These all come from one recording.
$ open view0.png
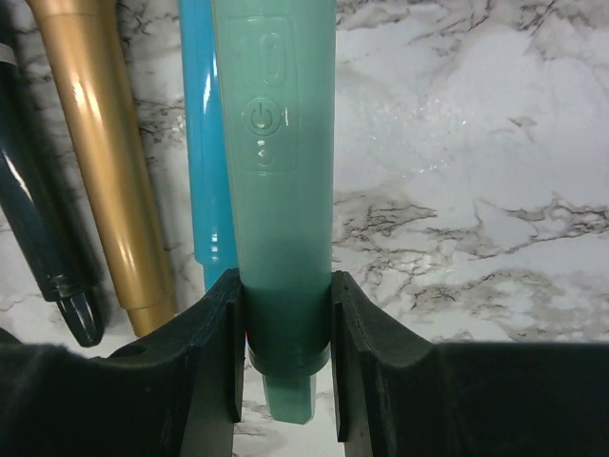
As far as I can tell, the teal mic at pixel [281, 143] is 0.101 m from the camera.
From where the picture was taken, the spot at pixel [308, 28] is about 0.091 m away.
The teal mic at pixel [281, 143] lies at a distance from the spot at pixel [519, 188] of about 0.168 m.
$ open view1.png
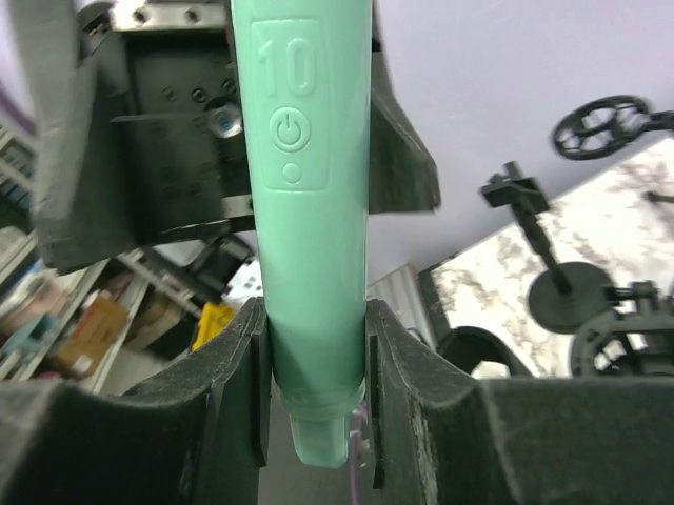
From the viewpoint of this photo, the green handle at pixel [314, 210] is 0.105 m away.
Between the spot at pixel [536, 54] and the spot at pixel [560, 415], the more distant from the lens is the spot at pixel [536, 54].
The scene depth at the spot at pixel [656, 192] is 0.576 m.
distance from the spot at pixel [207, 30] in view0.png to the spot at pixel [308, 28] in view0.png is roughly 0.102 m
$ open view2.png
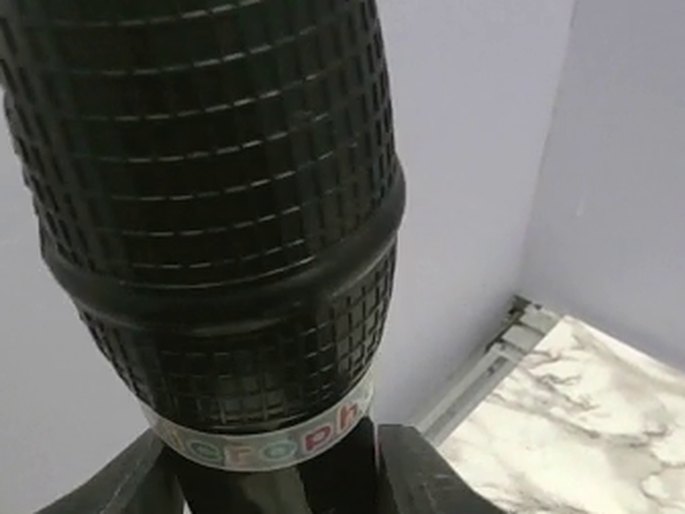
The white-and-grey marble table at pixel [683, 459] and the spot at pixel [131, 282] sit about 0.597 m from each other.
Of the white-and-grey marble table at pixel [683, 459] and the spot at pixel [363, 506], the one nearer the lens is the spot at pixel [363, 506].
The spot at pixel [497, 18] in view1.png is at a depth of 0.563 m.
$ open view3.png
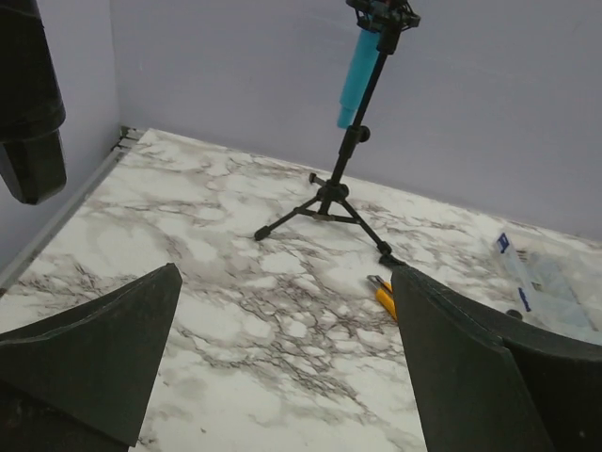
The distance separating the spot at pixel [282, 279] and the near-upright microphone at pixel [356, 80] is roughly 0.281 m.
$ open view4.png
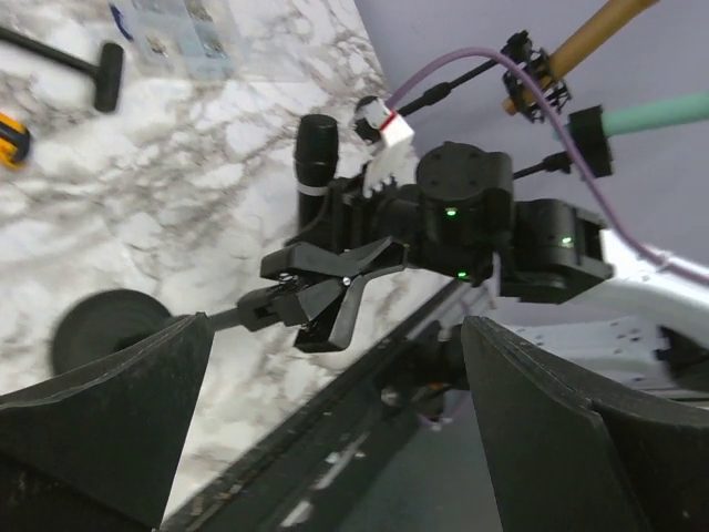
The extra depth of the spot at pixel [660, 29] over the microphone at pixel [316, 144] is 0.192 m.
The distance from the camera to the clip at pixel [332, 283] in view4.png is 0.196 m.
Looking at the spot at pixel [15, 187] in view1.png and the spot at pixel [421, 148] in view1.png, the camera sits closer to the spot at pixel [421, 148] in view1.png.
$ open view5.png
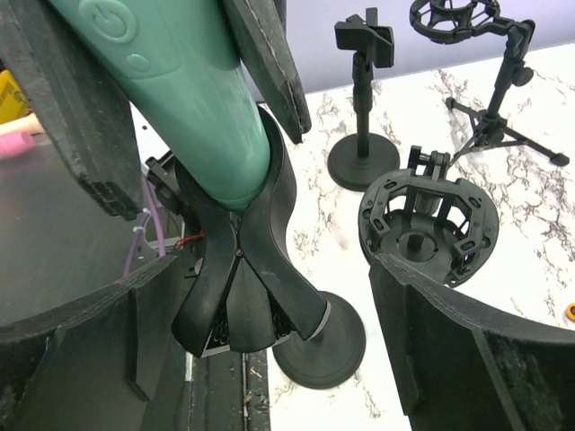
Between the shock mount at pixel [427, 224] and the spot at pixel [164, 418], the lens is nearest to the shock mount at pixel [427, 224].
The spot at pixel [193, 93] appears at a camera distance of 0.086 m.
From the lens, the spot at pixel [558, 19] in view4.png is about 0.677 m away.
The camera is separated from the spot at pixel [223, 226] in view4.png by 0.504 m.
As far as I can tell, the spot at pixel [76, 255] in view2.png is 0.087 m from the camera.
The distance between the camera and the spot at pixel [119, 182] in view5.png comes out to 0.067 m.
